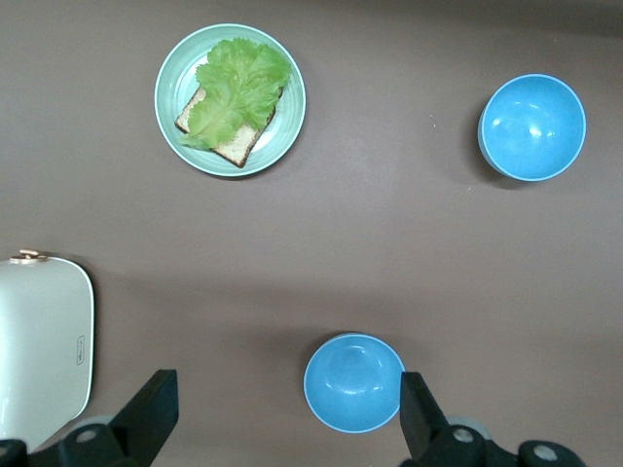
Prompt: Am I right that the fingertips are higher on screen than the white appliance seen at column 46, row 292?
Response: No.

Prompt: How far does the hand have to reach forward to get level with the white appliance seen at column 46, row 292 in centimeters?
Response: 26.9 cm from the fingertips.

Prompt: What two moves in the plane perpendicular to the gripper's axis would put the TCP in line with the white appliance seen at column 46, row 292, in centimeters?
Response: Shift 30.2 cm left and 2.5 cm down.

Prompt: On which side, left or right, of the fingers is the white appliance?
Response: Looks like left.

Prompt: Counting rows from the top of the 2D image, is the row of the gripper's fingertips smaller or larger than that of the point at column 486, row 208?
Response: The row number is larger for the gripper's fingertips.

